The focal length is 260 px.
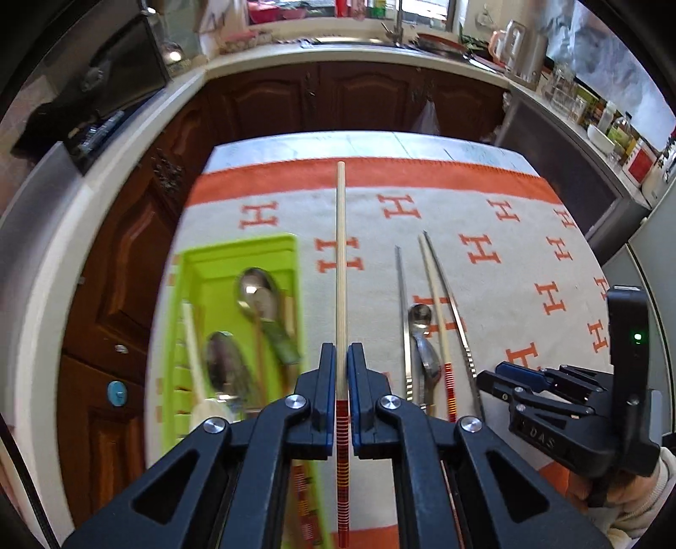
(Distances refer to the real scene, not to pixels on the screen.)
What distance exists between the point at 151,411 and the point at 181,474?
0.675ft

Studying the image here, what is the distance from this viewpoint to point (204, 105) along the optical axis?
588 mm

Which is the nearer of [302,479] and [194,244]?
[302,479]

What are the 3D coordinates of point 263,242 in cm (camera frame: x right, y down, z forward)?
(-6.7, -4.0, 23.0)

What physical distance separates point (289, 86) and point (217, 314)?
77.0cm

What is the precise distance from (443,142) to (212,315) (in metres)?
0.492

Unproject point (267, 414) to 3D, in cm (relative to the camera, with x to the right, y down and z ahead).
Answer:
(-2.2, 4.0, 7.2)

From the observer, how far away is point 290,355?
17.8 cm

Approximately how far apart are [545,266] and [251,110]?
2.955 feet

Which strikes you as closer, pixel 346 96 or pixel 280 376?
pixel 280 376

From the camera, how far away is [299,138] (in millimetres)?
407

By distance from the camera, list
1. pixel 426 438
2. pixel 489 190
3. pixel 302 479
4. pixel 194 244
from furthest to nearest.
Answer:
1. pixel 489 190
2. pixel 194 244
3. pixel 302 479
4. pixel 426 438

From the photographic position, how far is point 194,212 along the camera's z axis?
310mm

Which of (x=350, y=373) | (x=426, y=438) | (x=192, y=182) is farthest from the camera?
(x=192, y=182)

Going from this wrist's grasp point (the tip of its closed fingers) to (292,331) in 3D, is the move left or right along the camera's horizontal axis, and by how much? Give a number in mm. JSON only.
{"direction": "left", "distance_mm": 39}

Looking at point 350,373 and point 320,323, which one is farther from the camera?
point 320,323

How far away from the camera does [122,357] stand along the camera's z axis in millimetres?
279

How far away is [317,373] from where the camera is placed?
0.315 ft

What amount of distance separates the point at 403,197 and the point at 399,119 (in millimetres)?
683

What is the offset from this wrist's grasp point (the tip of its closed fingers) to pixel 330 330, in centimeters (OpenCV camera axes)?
(-0.5, 0.5, 10.3)

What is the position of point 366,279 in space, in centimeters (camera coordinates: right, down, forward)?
(3.1, -0.7, 26.1)

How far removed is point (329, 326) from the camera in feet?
0.774

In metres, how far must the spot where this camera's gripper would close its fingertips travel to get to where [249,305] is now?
0.131

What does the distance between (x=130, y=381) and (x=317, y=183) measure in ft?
1.350

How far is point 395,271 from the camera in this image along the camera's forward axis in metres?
0.266

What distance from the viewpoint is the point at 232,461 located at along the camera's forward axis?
0.203 feet

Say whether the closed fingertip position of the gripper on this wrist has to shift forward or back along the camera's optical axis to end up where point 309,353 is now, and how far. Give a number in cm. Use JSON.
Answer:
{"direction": "forward", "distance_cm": 9.2}
